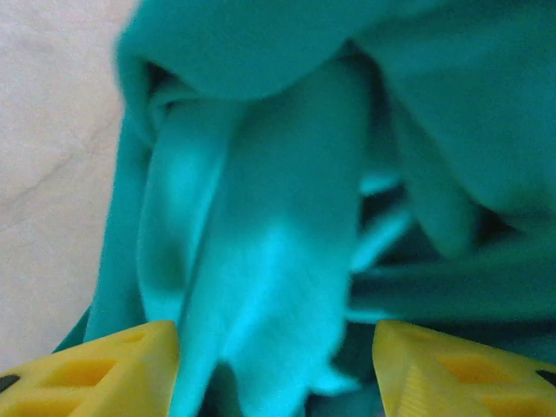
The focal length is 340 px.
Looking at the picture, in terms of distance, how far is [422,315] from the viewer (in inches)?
3.37

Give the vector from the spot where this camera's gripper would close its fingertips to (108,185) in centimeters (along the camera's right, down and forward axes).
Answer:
(-11.8, -5.2, 14.9)

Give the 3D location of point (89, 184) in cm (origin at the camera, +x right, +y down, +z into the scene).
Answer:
(-12.8, -1.8, 23.8)

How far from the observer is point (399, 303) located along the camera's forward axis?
88 millimetres

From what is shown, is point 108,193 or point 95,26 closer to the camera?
point 108,193

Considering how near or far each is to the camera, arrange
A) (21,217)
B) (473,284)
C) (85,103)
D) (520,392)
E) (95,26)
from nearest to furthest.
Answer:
(520,392)
(473,284)
(21,217)
(85,103)
(95,26)

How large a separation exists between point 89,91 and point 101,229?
109mm

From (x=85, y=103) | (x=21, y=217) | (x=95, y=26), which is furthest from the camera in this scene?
(x=95, y=26)

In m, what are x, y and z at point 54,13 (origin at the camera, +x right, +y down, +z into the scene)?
(-0.172, -0.154, 0.265)

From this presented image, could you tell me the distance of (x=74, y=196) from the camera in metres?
0.232

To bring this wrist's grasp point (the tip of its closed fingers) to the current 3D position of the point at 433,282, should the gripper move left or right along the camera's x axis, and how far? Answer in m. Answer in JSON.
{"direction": "right", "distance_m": 0.039}

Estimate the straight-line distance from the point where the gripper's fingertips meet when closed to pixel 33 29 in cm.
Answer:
29.9

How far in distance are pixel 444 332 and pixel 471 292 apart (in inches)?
0.53

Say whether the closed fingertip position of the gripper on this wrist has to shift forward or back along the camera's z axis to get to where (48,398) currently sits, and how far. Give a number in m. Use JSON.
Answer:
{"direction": "back", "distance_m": 0.035}

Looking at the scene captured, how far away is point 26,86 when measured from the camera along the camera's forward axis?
0.242 m

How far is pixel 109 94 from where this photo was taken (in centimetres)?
26.1

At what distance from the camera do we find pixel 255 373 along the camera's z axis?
3.49 inches

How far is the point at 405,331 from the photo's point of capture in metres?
0.080

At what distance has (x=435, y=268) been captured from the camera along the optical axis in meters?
0.083

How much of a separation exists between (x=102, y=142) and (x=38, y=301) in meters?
0.115

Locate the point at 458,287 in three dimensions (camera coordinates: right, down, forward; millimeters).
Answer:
(44, 19, 81)

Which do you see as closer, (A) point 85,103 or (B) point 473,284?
(B) point 473,284

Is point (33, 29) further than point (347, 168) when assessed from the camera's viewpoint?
Yes

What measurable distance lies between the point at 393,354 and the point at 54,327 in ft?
0.687

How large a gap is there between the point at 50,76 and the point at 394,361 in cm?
29.1

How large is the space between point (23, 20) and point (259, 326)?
0.998 feet

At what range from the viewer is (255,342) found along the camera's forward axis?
0.283 ft
